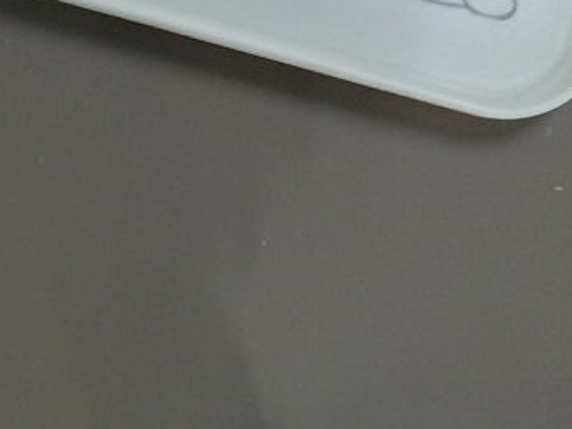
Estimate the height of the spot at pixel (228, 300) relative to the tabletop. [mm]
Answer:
0 mm
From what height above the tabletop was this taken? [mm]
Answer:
271 mm
